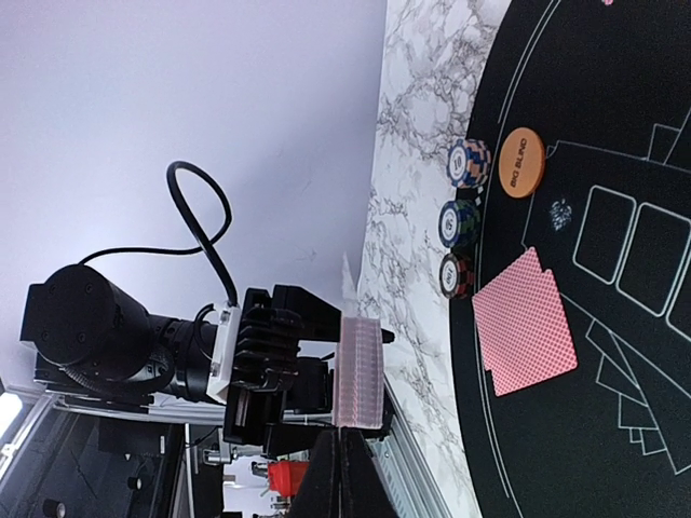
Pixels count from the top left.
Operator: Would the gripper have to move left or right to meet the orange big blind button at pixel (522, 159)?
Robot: Right, as far as I can tell.
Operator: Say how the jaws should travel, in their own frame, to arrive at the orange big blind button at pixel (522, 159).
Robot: The gripper should go 0.125 metres to the right, 0.048 metres up and 0.169 metres forward.
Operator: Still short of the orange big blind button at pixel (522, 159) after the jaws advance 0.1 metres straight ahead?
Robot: yes
